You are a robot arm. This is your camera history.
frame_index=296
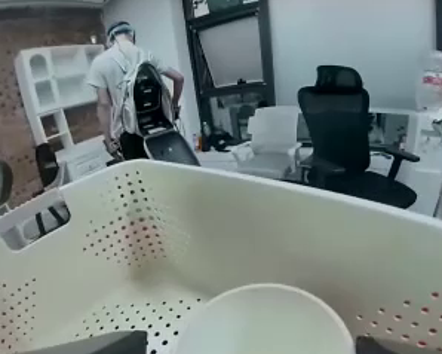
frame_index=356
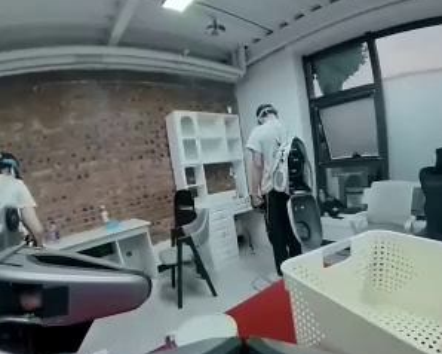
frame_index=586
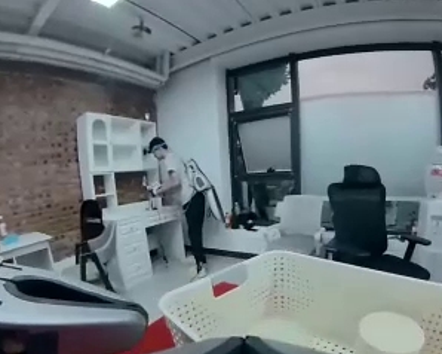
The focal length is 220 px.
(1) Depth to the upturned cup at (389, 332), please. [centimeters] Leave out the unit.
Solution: 17
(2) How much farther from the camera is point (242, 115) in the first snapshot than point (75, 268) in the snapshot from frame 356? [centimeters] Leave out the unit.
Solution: 262
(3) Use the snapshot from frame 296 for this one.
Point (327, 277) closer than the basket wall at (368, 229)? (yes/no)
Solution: No
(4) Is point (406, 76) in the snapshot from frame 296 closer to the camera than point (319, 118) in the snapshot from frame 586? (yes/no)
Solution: Yes
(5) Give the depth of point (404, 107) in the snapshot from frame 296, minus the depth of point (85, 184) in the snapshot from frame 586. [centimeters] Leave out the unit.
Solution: -62
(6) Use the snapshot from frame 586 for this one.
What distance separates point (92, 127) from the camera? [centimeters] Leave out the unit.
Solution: 245
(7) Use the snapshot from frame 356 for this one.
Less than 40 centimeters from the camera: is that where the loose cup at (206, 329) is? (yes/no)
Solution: Yes
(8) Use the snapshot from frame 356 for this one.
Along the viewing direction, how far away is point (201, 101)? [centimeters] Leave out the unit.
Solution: 330
